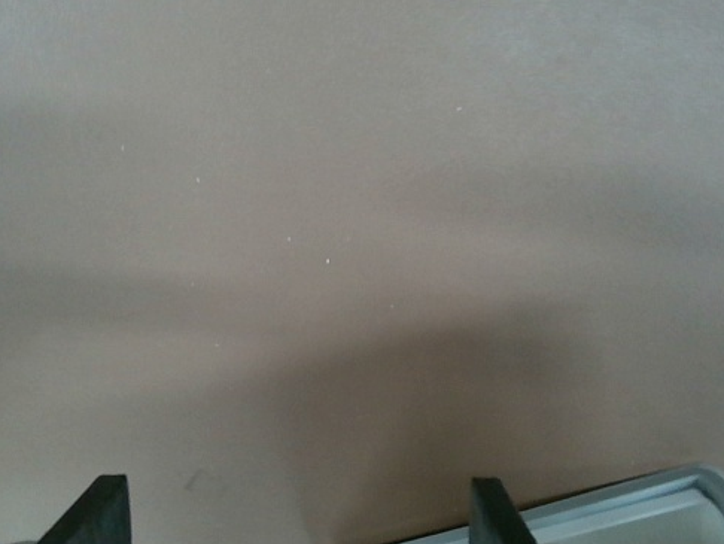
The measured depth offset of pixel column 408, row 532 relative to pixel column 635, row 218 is 5.9 cm.
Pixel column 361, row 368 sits 35.9 cm from the camera.
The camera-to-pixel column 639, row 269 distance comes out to 35.4 cm.
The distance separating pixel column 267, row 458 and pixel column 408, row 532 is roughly 11.7 cm.
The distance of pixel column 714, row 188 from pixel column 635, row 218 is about 4.7 cm.
